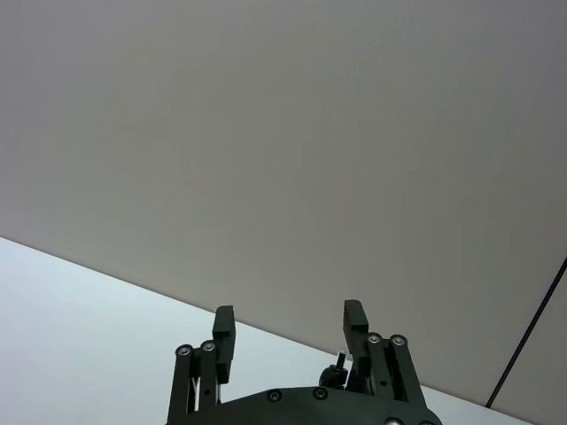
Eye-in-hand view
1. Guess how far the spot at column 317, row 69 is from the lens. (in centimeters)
30.6 cm
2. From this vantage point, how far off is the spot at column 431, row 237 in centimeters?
32.3 cm
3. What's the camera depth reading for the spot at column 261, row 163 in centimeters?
35.2 cm
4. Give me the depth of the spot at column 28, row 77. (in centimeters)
40.4 cm
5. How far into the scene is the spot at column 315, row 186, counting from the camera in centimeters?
34.2 cm
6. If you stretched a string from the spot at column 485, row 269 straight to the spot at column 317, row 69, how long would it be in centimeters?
23.6 cm
